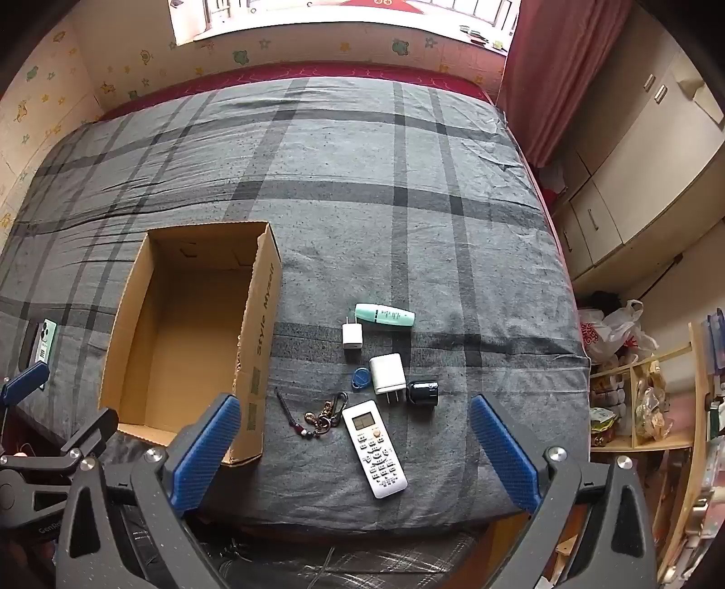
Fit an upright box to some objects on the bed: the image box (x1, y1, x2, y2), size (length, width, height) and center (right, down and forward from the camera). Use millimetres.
white remote control: [342, 400, 407, 498]; [136, 47, 17]; [18, 207, 333] mm
black cylindrical object: [406, 380, 439, 407]; [42, 35, 30]; [81, 136, 362] mm
mint green tube: [355, 304, 415, 327]; [88, 24, 17]; [33, 32, 414] mm

